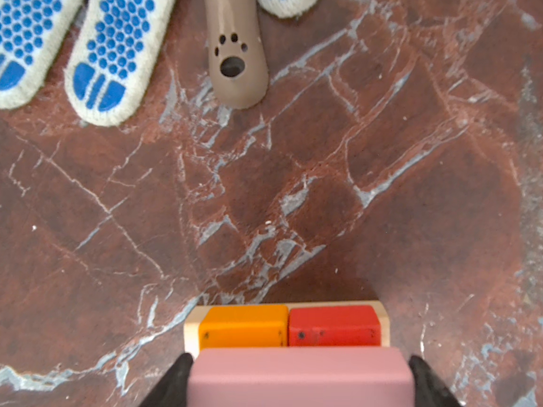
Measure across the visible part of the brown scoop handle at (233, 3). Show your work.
Actual size: about 1.8 cm
Opposite edges: (206, 6), (255, 1)
Size in the image = sqrt((255 - 206)^2 + (6 - 1)^2) = 49 px
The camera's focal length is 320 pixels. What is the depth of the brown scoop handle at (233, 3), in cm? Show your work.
Distance from the camera = focal length * actual size / size in the image = 320 * 1.8 / 49 = 11.8 cm
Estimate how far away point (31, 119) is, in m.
0.126
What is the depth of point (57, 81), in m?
0.125
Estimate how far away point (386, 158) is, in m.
0.125
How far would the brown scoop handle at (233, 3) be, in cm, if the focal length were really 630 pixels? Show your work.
Distance from the camera = focal length * actual size / size in the image = 630 * 1.8 / 49 = 23.1 cm
